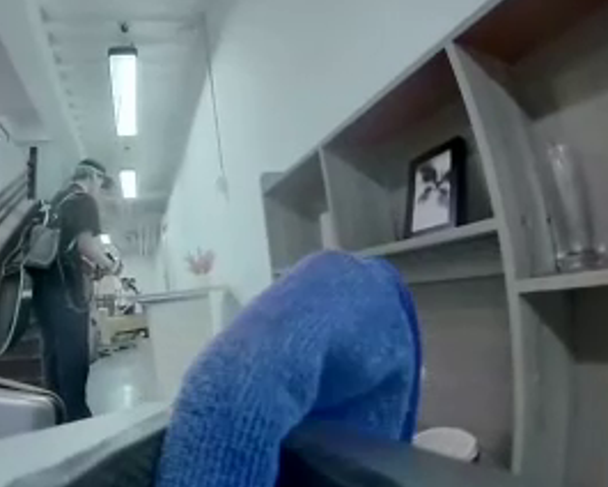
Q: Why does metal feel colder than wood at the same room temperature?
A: Metal conducts heat away from your skin faster than wood does.
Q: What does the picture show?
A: A blue cloth hangs in the foreground near a shelving unit, while a person in dark clothes and a cap stands in the background.
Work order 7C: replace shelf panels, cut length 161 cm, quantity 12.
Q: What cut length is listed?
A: The cut length listed is 161 cm.
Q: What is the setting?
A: An indoor room with white walls
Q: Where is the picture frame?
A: The picture frame is on a shelf, to the left of a clear glass item.
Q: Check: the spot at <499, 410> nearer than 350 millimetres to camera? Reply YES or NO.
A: NO
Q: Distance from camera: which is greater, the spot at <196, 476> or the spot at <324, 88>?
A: spot at <324, 88>
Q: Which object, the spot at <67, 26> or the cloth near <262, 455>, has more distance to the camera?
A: spot at <67, 26>
